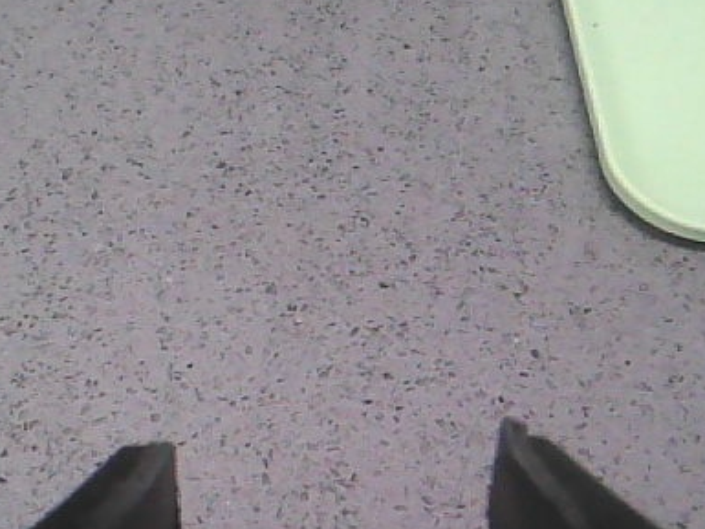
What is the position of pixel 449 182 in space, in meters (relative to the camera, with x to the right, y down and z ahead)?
(0.035, -0.029, 0.323)

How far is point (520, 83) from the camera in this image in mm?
357

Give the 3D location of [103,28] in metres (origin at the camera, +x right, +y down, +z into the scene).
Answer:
(-0.098, -0.093, 0.355)

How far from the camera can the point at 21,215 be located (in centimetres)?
29.8

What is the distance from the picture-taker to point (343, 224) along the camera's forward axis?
0.308 meters

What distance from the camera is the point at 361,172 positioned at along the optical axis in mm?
322

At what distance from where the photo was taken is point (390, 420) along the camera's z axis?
266mm

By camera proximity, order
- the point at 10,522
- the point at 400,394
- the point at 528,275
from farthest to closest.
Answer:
the point at 528,275
the point at 400,394
the point at 10,522

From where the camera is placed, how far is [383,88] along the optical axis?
1.144ft

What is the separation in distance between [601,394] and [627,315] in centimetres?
3.2

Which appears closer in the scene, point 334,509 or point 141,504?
point 141,504

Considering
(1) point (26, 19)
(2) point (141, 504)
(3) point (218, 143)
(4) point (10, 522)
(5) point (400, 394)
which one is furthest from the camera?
(1) point (26, 19)

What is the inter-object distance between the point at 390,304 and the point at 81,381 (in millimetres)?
99

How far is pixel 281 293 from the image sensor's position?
0.288 meters

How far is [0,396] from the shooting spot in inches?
10.20

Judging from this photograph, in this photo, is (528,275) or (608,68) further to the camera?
(608,68)

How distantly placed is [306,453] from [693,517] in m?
0.111

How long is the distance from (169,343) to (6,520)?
6.8cm

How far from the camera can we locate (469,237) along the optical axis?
1.013 feet

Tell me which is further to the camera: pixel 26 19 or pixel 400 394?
pixel 26 19

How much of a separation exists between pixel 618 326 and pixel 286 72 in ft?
0.515

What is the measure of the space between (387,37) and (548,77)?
6.6 cm

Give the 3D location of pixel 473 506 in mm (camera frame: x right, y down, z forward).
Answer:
(34, 68, 252)
